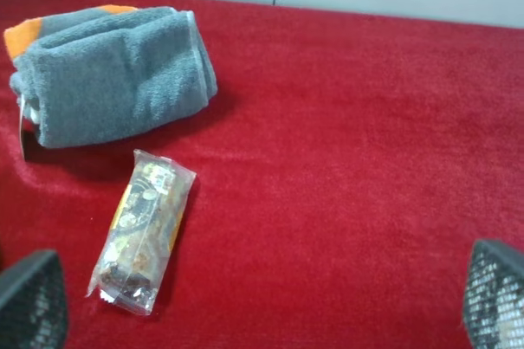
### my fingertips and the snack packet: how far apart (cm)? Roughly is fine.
30cm

